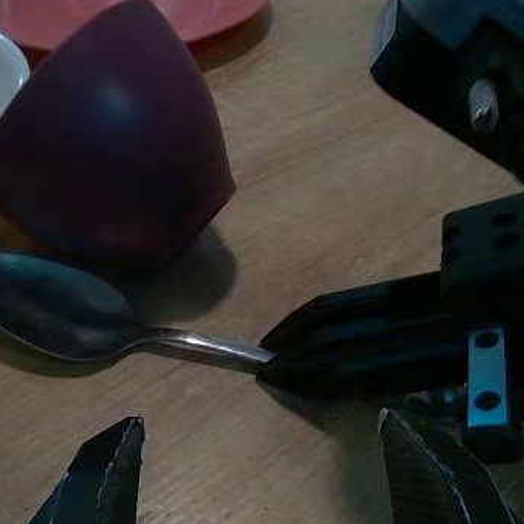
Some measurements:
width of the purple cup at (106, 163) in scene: 87 mm
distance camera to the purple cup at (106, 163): 212 mm
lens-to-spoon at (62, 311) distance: 226 mm
